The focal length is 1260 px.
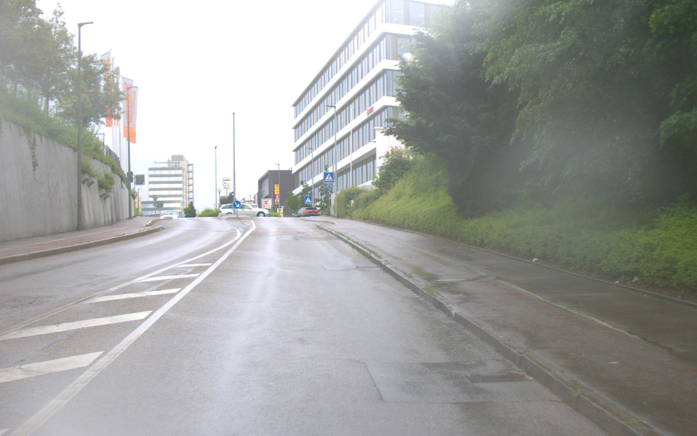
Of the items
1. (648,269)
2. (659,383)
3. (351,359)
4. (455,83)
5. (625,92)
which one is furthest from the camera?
(455,83)

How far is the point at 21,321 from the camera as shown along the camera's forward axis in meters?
15.1

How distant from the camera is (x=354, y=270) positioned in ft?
85.9

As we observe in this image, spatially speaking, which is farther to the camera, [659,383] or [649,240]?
[649,240]

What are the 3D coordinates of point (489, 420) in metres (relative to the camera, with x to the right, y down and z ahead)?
(0.98, 1.41, 8.77)

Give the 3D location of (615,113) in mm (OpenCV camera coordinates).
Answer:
(4878, -1888, 22982)

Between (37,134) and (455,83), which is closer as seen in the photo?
(455,83)

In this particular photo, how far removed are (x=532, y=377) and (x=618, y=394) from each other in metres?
1.85

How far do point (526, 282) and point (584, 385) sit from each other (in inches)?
405

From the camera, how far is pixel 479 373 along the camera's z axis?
35.9 ft

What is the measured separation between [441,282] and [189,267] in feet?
23.6

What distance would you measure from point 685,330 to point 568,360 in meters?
2.65

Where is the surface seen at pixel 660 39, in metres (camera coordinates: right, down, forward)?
(5.31, -3.02, 21.42)

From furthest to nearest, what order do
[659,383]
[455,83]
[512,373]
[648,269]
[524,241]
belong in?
[455,83] → [524,241] → [648,269] → [512,373] → [659,383]

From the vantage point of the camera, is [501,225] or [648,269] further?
[501,225]

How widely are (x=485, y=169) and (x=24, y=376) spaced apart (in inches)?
1094

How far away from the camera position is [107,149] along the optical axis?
6065 centimetres

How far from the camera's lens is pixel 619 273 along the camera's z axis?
2016 centimetres

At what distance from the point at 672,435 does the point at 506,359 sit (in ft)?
14.9

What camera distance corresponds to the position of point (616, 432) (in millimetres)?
8095

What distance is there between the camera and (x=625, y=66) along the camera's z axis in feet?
72.4

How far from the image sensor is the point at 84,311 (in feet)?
53.4

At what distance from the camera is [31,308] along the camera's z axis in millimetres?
16807
